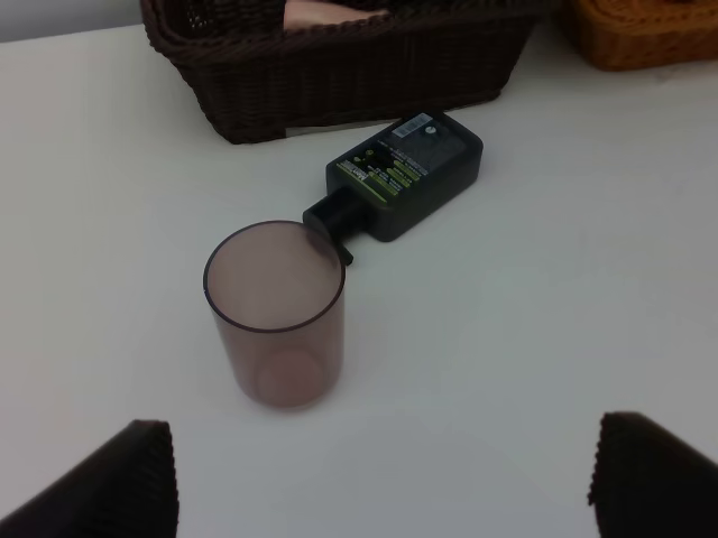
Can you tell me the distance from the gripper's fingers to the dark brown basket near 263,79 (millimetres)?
397
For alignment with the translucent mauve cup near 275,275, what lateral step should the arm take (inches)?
left: 2.0
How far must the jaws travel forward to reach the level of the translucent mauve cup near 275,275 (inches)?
9.6
